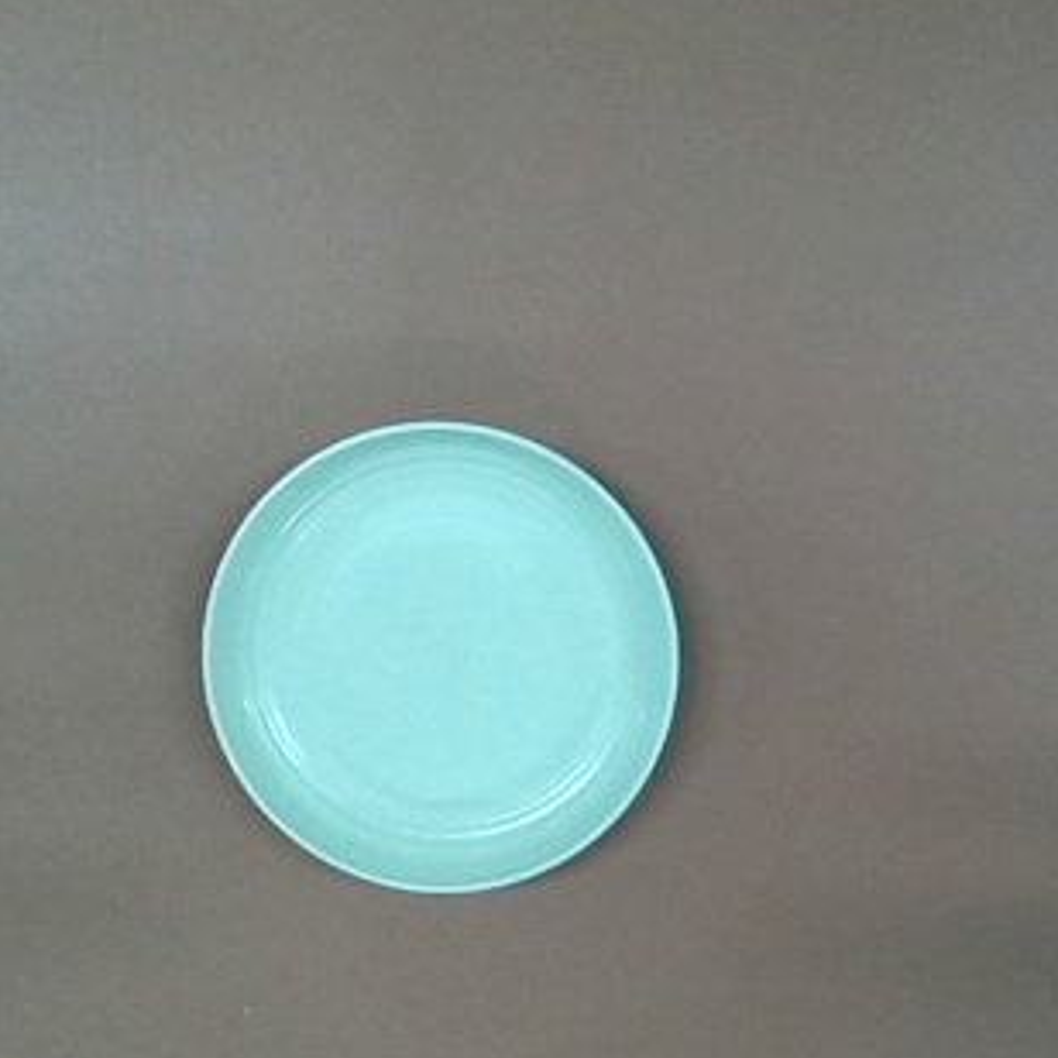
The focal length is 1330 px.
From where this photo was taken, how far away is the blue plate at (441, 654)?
57.3 centimeters
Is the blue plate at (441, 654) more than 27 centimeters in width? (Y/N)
N
